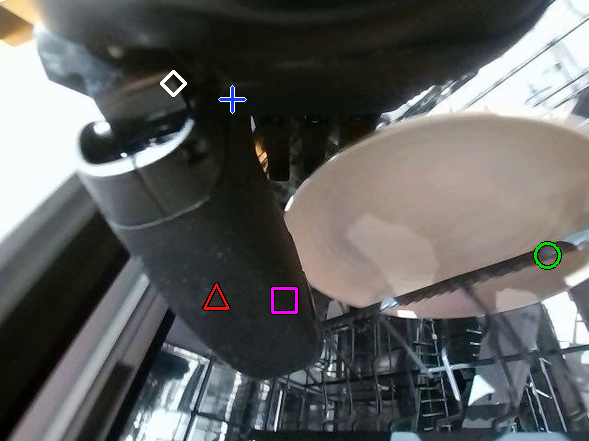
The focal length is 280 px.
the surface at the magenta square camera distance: 8.0 centimetres
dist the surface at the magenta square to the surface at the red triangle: 2.1 centimetres
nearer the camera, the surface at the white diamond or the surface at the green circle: The surface at the white diamond
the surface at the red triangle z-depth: 6.8 centimetres
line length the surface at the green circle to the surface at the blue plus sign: 19.3 centimetres
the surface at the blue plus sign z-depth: 5.7 centimetres
